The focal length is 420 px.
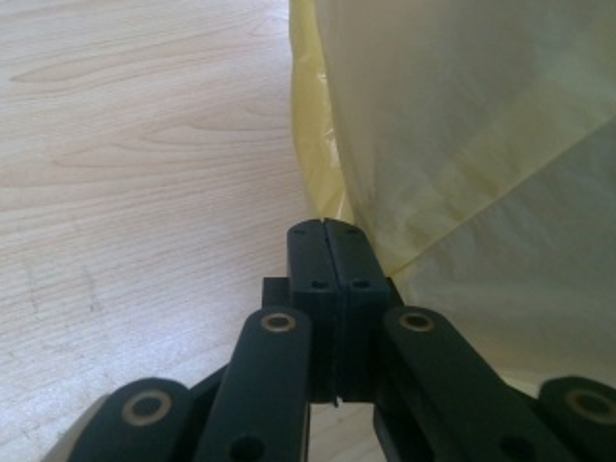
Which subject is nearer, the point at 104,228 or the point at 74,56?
the point at 104,228

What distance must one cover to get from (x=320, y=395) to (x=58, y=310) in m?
0.118

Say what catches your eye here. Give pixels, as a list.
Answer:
- bag (528, 174)

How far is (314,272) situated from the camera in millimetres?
91

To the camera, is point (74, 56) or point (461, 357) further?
point (74, 56)

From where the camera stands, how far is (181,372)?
15.1 cm

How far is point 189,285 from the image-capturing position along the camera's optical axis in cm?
16.6

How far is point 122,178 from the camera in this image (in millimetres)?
182

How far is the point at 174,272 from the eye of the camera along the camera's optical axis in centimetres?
16.7

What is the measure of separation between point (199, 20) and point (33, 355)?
0.626ft

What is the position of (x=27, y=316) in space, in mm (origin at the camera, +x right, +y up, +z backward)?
(-105, -32, -149)

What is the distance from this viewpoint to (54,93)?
7.65 inches

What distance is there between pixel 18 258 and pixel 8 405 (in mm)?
55

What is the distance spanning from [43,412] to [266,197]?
119 mm

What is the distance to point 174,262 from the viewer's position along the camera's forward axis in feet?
0.555

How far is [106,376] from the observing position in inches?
5.74

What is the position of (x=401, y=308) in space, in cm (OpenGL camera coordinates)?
(1.8, -1.5, -8.0)

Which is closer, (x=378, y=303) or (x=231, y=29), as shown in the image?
(x=378, y=303)
